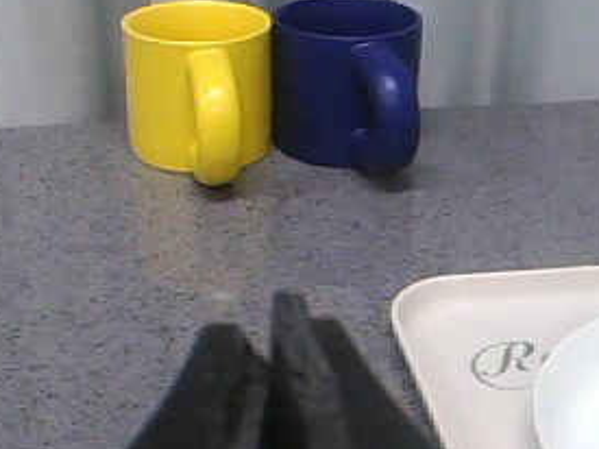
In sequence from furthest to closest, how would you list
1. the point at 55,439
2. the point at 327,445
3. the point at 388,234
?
the point at 388,234 → the point at 55,439 → the point at 327,445

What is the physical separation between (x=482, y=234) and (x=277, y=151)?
0.501ft

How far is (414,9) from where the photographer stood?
680mm

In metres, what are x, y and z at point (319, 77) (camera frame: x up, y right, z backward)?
(0.085, 0.011, -0.613)

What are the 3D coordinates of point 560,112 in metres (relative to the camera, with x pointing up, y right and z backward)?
(0.076, 0.175, -0.721)

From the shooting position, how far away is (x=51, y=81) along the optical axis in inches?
26.82

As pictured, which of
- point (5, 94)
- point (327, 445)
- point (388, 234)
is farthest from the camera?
point (5, 94)

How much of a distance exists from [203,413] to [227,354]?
0.044 ft

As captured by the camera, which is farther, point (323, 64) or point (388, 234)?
point (323, 64)

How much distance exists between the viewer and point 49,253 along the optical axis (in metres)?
0.538

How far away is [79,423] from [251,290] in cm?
11.8

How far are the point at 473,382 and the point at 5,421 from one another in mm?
187

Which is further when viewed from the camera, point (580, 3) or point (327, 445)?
point (580, 3)

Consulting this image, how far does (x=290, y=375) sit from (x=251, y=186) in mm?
508

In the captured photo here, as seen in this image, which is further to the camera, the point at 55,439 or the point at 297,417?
the point at 55,439

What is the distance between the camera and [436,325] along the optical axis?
0.480 metres

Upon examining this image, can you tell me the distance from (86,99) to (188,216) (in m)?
0.164

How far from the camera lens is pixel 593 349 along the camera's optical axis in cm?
44.2

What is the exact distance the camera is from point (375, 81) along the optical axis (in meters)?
0.584

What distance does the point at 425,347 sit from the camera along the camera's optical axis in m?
0.466

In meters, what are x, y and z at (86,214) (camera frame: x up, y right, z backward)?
(0.005, -0.116, -0.577)

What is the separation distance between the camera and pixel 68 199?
1.948ft

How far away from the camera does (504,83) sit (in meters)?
0.733
